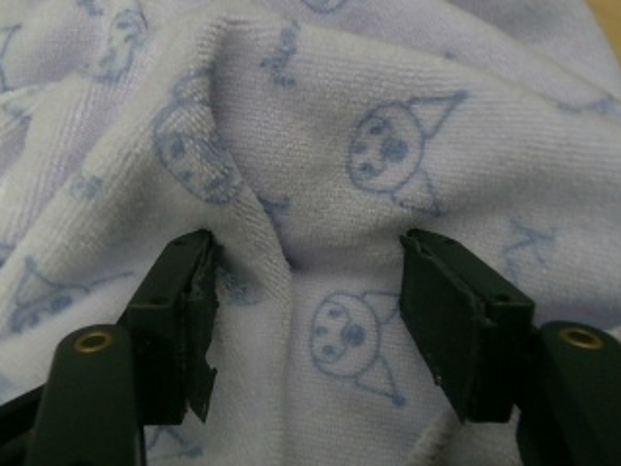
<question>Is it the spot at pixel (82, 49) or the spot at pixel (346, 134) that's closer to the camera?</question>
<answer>the spot at pixel (346, 134)</answer>
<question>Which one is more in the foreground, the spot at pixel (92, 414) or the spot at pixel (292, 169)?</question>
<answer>the spot at pixel (92, 414)</answer>
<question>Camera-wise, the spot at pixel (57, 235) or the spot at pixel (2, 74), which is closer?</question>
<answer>the spot at pixel (57, 235)</answer>
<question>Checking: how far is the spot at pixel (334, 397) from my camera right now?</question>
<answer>10cm</answer>
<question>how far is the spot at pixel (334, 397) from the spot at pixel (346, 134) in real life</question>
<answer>6cm</answer>
